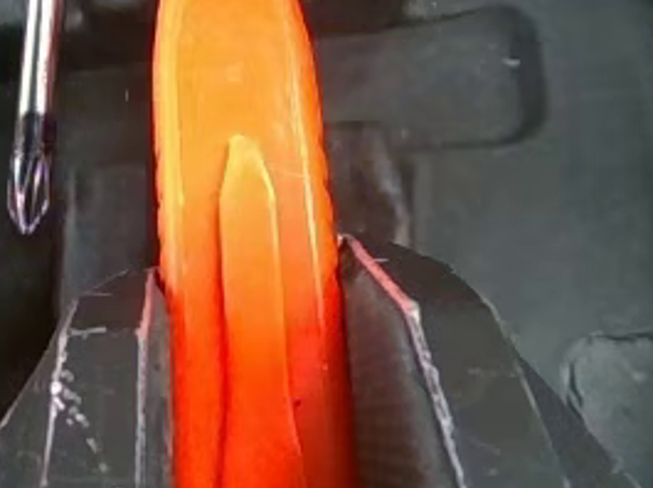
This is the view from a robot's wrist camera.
Which is farther away in this picture, the slim orange tester screwdriver @ (240, 141) or the surface at (393, 452)? Answer in a sentence.
Answer:
It would be the slim orange tester screwdriver @ (240, 141).
Is the surface at (284, 48) or is the surface at (166, 370) the farther one from the camera? Answer in a sentence.
Answer:
The surface at (284, 48), it's more distant.
Tell me the distance from the camera to the surface at (77, 77). Answer in a sentence.
Answer:
The surface at (77, 77) sits about 12.2 cm away.
